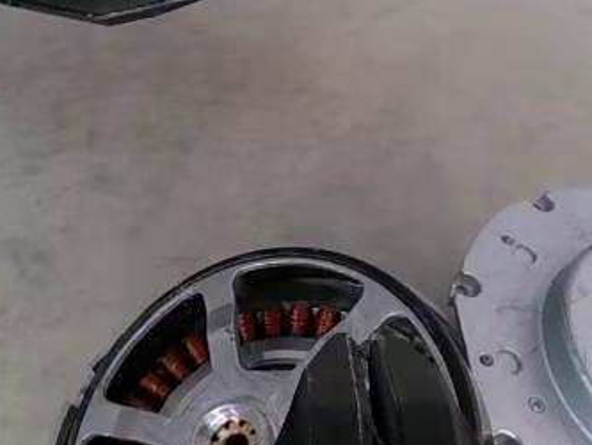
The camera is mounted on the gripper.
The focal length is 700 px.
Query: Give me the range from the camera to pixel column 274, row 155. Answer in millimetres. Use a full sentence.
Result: The range from the camera to pixel column 274, row 155 is 208 mm.
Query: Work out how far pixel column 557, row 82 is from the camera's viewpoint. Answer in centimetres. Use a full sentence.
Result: From the viewpoint of this photo, pixel column 557, row 82 is 21.1 cm away.
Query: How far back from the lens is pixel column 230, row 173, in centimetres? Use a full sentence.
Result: The distance from the camera to pixel column 230, row 173 is 20.6 cm.
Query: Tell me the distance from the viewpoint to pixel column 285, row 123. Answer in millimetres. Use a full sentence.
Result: Pixel column 285, row 123 sits 215 mm from the camera.
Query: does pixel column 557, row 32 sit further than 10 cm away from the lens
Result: Yep
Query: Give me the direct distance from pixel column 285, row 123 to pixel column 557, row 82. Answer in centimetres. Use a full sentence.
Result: As the crow flies, pixel column 285, row 123 to pixel column 557, row 82 is 8.2 cm.
